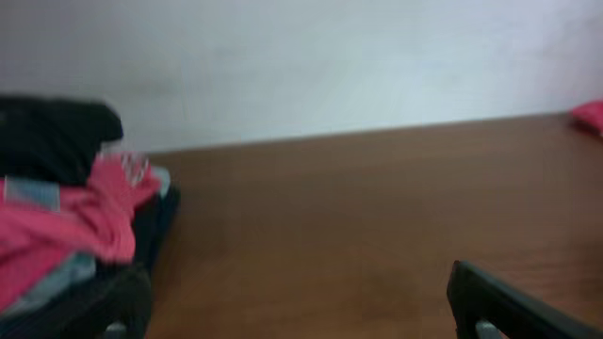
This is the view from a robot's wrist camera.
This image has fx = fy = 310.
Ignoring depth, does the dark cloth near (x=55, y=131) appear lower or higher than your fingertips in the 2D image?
In the 2D image, the dark cloth near (x=55, y=131) appears higher than the fingertips.
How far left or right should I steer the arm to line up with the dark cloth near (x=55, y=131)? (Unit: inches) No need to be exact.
Best guess: 9 inches to the left.
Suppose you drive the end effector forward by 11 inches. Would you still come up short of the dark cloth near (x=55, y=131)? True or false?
False.
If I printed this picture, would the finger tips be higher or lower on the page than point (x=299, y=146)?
In the picture, the finger tips appear lower than point (x=299, y=146).
